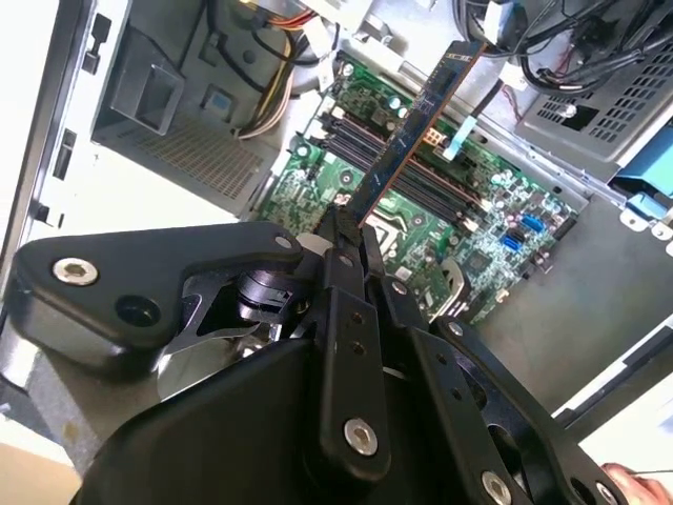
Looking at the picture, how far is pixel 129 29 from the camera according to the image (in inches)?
7.13

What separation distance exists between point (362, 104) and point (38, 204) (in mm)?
229

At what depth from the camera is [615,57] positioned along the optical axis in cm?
24.0

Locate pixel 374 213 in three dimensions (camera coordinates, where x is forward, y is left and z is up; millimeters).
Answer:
(368, -35, 34)

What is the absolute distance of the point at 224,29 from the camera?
1.035 ft

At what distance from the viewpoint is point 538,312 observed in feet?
1.18

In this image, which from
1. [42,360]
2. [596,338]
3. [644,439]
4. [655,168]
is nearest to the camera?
[42,360]

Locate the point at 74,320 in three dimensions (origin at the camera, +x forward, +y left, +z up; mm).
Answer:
(61, 38, -10)

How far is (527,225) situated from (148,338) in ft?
1.19

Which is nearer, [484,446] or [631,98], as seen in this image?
[484,446]

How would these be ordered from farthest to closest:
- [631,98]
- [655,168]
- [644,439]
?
[644,439] > [631,98] > [655,168]

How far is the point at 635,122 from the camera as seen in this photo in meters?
0.22

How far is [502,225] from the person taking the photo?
37.2 centimetres

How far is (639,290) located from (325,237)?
0.26 meters

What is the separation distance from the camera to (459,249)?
1.260 feet

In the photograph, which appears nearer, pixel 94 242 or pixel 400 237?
pixel 94 242

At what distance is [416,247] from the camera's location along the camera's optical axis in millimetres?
384

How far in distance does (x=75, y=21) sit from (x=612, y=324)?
356 millimetres

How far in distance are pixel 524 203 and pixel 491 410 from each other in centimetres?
30.3

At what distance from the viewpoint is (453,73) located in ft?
0.48

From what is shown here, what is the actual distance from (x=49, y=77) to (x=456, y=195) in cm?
28.6

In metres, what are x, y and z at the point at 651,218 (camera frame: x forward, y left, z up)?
(0.215, -0.165, 0.017)

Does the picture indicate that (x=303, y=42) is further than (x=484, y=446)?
Yes
